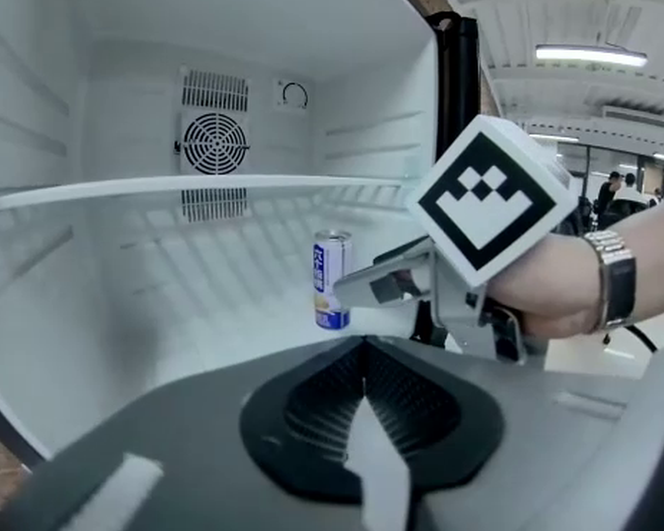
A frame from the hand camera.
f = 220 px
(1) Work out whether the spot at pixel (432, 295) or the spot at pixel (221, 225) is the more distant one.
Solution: spot at pixel (221, 225)
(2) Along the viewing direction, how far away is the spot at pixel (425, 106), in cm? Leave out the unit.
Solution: 19
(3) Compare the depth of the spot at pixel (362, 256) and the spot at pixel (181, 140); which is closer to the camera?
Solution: spot at pixel (181, 140)
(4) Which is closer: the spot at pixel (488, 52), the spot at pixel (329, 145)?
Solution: spot at pixel (329, 145)
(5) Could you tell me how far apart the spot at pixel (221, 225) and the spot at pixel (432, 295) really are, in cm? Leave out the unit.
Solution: 28
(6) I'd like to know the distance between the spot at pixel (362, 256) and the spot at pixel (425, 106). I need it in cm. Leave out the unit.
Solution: 23
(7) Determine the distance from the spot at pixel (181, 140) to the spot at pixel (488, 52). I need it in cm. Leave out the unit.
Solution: 357
